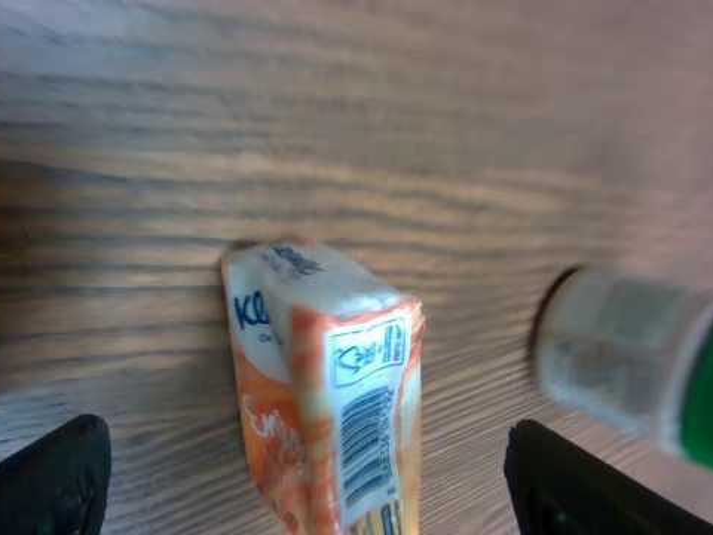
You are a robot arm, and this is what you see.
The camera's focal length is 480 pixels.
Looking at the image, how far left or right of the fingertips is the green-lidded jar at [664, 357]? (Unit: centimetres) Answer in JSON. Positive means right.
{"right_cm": 12.9}

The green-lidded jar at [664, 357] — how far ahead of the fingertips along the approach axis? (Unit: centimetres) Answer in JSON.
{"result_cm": 7.5}

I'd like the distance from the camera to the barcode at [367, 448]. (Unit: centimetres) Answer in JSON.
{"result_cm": 8.7}

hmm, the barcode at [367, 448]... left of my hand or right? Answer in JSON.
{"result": "right"}

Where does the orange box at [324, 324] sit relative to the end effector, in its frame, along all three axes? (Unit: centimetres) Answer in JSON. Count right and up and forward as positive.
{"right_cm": 0.2, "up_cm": 2.8, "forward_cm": -0.1}

